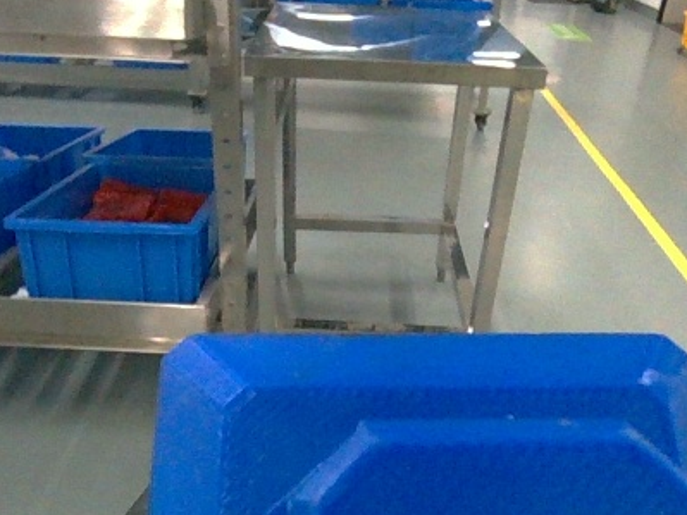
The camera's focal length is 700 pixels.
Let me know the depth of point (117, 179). 1.68m
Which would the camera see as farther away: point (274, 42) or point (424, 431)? point (274, 42)
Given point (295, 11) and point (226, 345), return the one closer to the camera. point (226, 345)
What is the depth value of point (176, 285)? 1.30m
